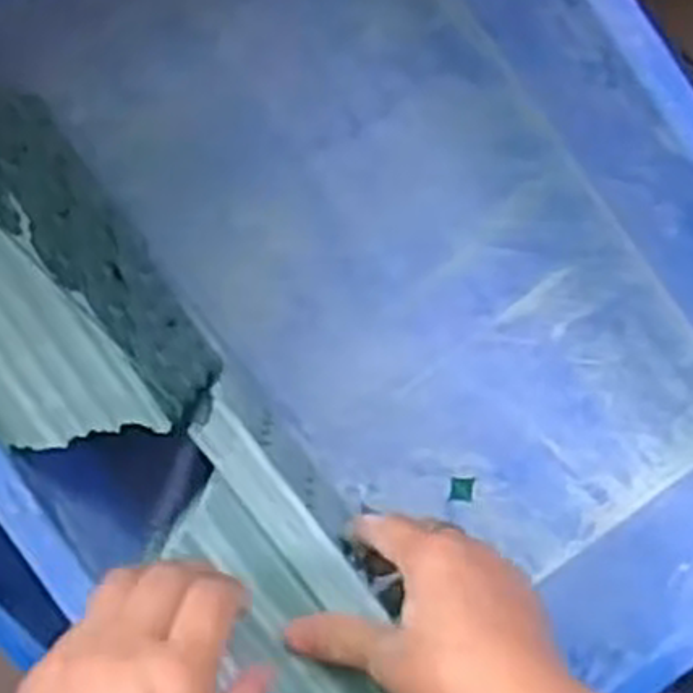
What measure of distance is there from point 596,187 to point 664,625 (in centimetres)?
25.3

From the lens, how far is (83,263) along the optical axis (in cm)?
55.6

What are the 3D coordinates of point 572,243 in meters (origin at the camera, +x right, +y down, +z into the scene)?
(0.128, -0.059, 0.691)

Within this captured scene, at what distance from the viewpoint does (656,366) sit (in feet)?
2.295

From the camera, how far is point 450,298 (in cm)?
69.3

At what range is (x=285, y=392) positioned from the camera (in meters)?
0.690

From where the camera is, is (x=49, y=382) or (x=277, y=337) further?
(x=277, y=337)

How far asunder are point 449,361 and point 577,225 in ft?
0.348

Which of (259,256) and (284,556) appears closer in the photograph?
(284,556)

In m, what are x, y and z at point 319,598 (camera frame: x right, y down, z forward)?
(-0.012, 0.111, 0.547)

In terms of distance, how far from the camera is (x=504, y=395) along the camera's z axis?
697mm

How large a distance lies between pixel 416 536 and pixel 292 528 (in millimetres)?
55

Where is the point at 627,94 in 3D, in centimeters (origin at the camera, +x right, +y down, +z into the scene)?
(13.0, -11.7, 56.0)

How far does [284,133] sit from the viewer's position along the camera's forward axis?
2.238 ft

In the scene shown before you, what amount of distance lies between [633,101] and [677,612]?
9.25 inches

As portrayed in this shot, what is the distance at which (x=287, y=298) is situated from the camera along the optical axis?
2.258 feet

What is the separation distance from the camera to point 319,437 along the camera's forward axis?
0.693m

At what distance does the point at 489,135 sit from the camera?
0.686 metres

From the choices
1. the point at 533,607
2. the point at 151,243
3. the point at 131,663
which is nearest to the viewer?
the point at 131,663

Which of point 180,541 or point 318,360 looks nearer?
point 180,541

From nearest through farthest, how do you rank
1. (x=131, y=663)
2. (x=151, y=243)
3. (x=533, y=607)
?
(x=131, y=663) < (x=533, y=607) < (x=151, y=243)

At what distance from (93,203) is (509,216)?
23.1 cm

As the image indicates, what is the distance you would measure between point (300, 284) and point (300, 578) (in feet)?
0.649
